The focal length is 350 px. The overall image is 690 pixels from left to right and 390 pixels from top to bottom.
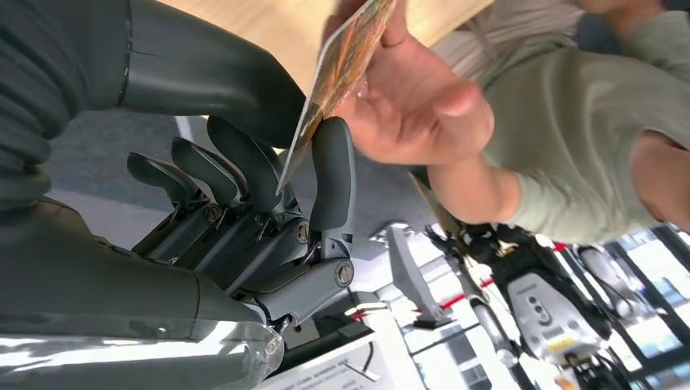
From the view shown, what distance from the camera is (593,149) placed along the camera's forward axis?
0.482 metres

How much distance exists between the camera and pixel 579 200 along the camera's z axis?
1.581ft

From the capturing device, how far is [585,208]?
482mm
